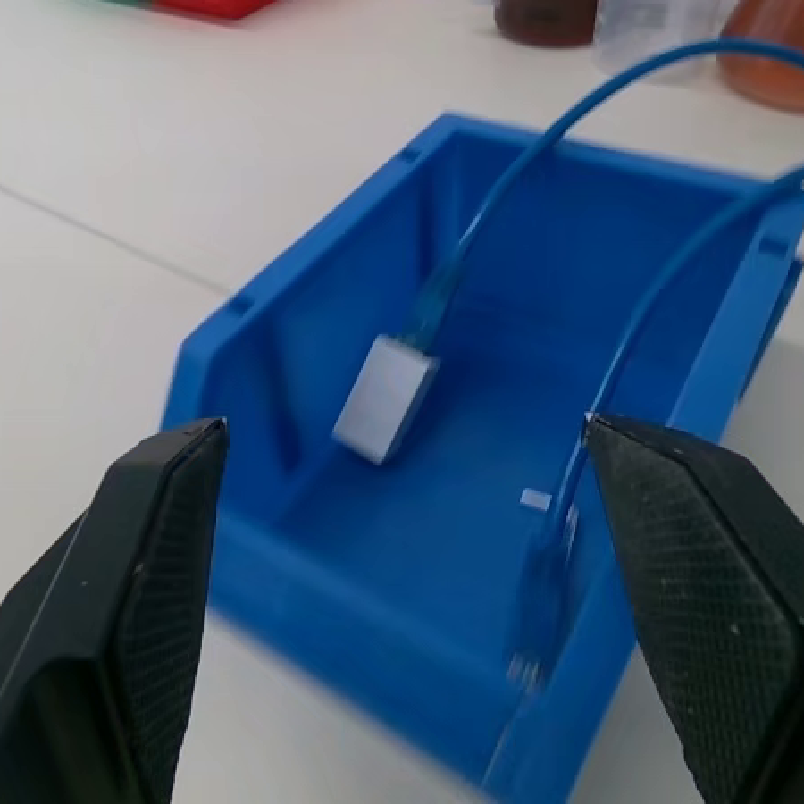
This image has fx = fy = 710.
Q1. the small white block located at <393, 379>, width
Tell me briefly.
A1. About 21 millimetres, judging by the image.

Q2. Can you estimate how long the small white block located at <393, 379> is? Tell me briefly.
A2. Somewhere around 38 millimetres.

Q3. I'd like the distance from the camera to the small white block located at <393, 379>. Answer in a sentence.
A3. Its depth is about 226 millimetres.

